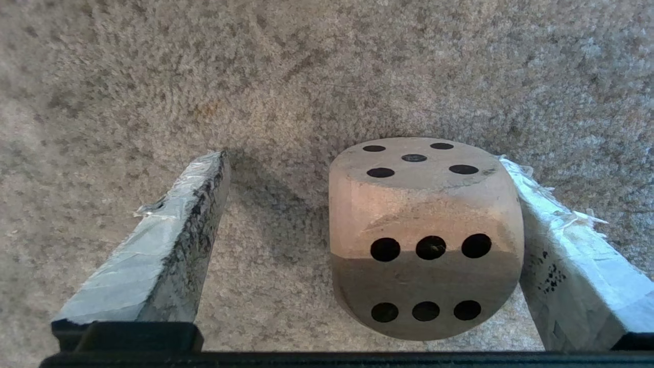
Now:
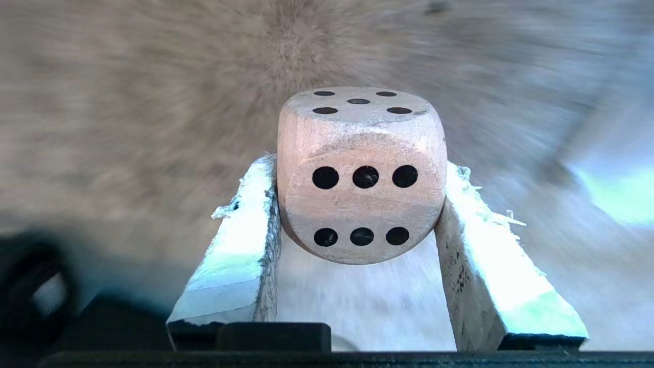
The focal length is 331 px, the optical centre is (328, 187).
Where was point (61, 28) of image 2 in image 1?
out of view
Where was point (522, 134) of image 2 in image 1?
out of view
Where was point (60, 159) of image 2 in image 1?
out of view
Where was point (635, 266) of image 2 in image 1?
out of view
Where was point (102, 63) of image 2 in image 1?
out of view
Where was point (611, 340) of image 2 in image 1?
out of view
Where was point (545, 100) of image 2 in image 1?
out of view
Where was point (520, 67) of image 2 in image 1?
out of view
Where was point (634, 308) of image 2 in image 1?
out of view
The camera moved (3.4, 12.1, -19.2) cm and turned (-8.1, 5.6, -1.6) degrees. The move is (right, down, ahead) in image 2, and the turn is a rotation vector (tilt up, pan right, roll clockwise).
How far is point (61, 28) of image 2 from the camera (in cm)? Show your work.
Same point in image 1: out of view, so can't triangulate
Depth: about 31.5 cm
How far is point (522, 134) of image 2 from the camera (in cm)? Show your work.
Same point in image 1: out of view, so can't triangulate
Depth: about 39.0 cm
